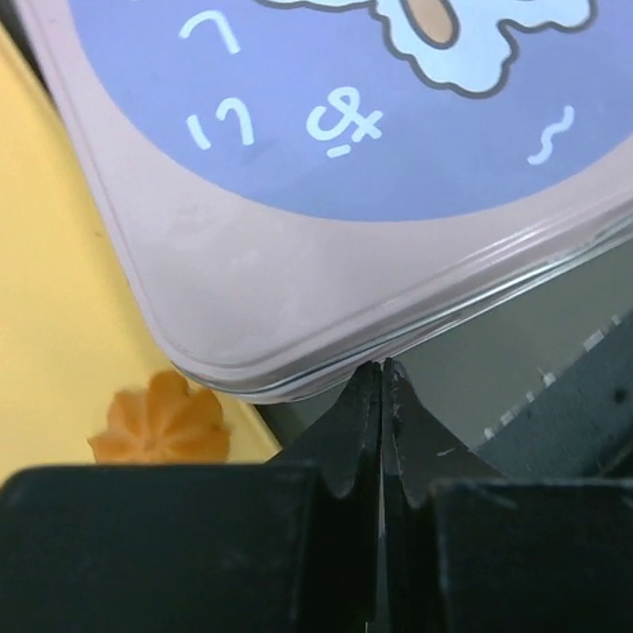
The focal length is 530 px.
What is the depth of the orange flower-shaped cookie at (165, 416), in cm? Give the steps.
Physical size: about 3.6 cm
Edges: (108, 416), (223, 416)
Apparent size = 223 - 108 = 115 px
Depth = focal length * physical size / apparent size = 530 * 3.6 / 115 = 16.6 cm
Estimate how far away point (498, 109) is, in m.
0.12
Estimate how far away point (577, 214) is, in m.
0.11
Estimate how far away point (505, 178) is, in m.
0.11
